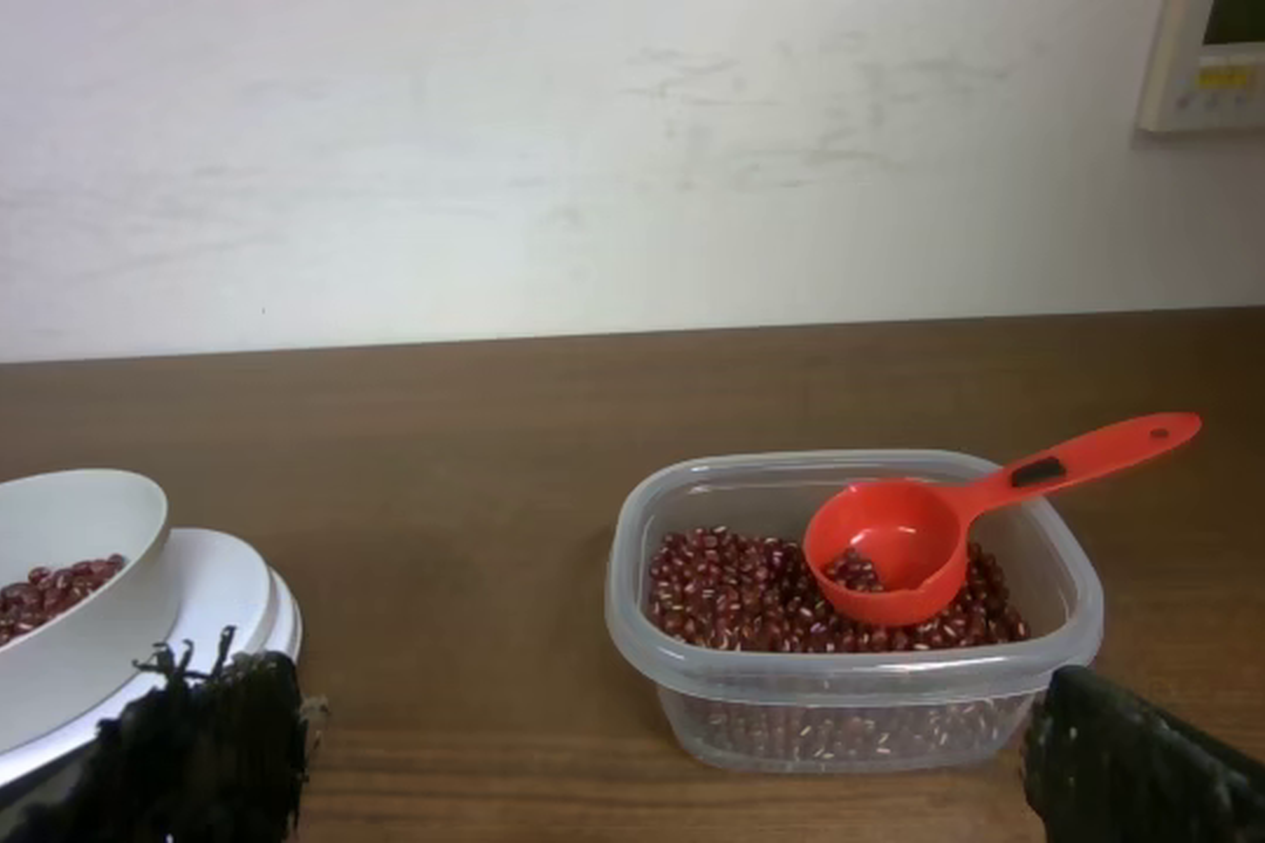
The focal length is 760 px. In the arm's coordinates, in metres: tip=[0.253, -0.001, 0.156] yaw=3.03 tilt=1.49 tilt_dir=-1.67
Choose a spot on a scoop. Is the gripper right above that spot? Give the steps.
Scoop: pixel (900, 518)
Where the gripper would land: below the picture
Error right in the picture ≈ 0.080 m
Error up in the picture ≈ 0.181 m
Picture right, in the arm's axes = (cos(yaw), sin(yaw)) = (cos(3.03), sin(3.03)) = (-0.994, 0.111)
Picture up, in the arm's axes = (-sin(yaw), cos(yaw)) = (-0.111, -0.994)
Move = error right × picture right + error up × picture up = 0.080 × (-0.994, 0.111) + 0.181 × (-0.111, -0.994) = (-0.100, -0.171) m
Goal = tip + move = (0.253, -0.001) + (-0.100, -0.171) = (0.153, -0.172) m
Length of the move = √((-0.100)² + (-0.171)²) = 0.198 m
Lined up (within 0.02 m)? 0.198 ≥ 0.02, so no
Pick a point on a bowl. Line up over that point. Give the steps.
Bowl: pixel (52, 518)
Where the gripper would land: below the picture
Error right in the picture ≈ -0.270 m
Error up in the picture ≈ 0.186 m
Picture right, in the arm's axes = (cos(yaw), sin(yaw)) = (cos(3.03), sin(3.03)) = (-0.994, 0.111)
Picture up, in the arm's axes = (-sin(yaw), cos(yaw)) = (-0.111, -0.994)
Move = error right × picture right + error up × picture up = -0.270 × (-0.994, 0.111) + 0.186 × (-0.111, -0.994) = (0.248, -0.215) m
Goal = tip + move = (0.253, -0.001) + (0.248, -0.215) = (0.501, -0.216) m
Length of the move = √(0.248² + (-0.215)²) = 0.328 m
Already lined up (within 0.02 m)? 0.328 ≥ 0.02, so no
